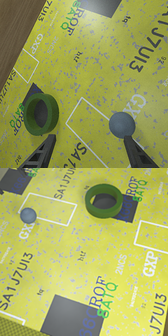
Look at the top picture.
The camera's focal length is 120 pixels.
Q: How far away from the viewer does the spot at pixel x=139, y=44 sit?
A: It's 23.2 centimetres away.
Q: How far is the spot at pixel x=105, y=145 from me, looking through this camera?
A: Somewhere near 23.9 centimetres.
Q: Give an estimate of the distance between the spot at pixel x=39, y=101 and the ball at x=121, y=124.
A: roughly 23.8 centimetres
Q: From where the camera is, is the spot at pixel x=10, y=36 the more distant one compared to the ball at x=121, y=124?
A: yes
